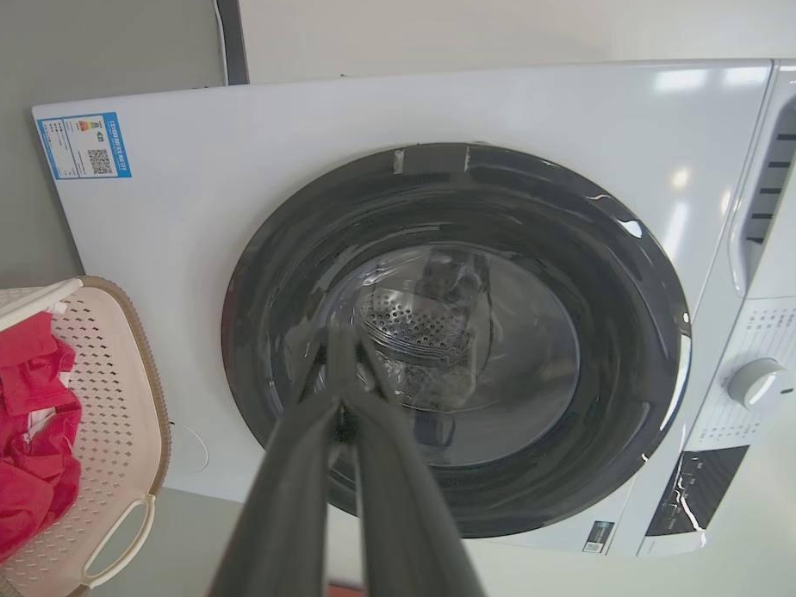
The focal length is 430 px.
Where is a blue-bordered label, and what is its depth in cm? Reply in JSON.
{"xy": [81, 139], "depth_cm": 44.7}
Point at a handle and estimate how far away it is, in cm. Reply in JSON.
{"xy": [146, 529], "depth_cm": 48.1}
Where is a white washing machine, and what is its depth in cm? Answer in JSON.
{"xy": [575, 225], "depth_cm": 36.3}
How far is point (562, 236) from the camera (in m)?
0.373
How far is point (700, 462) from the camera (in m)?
0.505
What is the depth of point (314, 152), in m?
0.408
